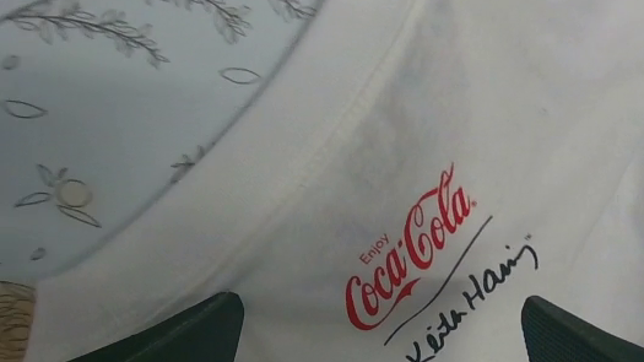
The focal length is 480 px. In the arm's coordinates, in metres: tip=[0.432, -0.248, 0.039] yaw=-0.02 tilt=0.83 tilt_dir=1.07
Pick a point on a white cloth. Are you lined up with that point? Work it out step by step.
White cloth: at (589, 96)
Going straight down, the gripper lands at: (347, 289)
Offset right in the picture ≈ 0.111 m
Offset up in the picture ≈ 0.072 m
Picture right, in the arm's axes = (cos(yaw), sin(yaw)) = (cos(-0.02), sin(-0.02)) = (1.000, -0.020)
Picture up, in the arm's axes = (-sin(yaw), cos(yaw)) = (0.020, 1.000)
Move = offset right · picture right + offset up · picture up = 0.111 · (1.000, -0.020) + 0.072 · (0.020, 1.000) = (0.112, 0.070) m
Target = tip + move = (0.432, -0.248) + (0.112, 0.070) = (0.544, -0.178) m
Length of the move = √(0.112² + 0.070²) = 0.132 m
Lined up (within 0.02 m)? 0.132 ≥ 0.02, so no
